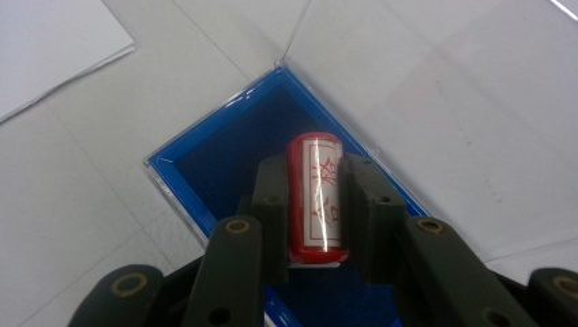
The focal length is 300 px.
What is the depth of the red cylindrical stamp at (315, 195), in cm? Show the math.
Physical span ≈ 4.2 cm
Edge pixels: (314, 132), (318, 263)
Apparent span = sqrt((318 - 314)^2 + (263 - 132)^2) = 131 px
Distance = focal length * physical span / apparent span = 300 * 4.2 / 131 = 9.6 cm
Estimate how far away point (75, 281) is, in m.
0.133
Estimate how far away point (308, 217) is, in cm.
9.0
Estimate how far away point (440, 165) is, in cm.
16.3
